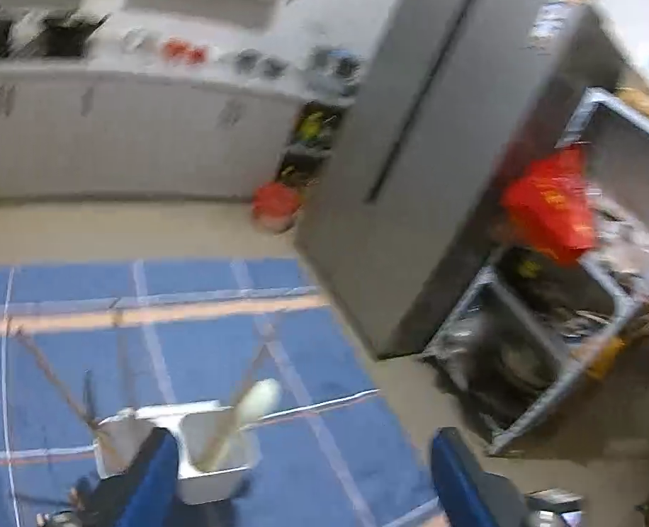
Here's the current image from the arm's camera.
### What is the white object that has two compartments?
A utensil holder.

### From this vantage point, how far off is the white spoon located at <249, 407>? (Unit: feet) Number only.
1.4

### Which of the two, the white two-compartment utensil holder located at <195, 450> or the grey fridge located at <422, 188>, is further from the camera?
grey fridge

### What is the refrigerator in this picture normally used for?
It is normally used for keeping food and drinks cold.

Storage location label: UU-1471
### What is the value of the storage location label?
UU-1471

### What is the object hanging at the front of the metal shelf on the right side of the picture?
It is a red bag.

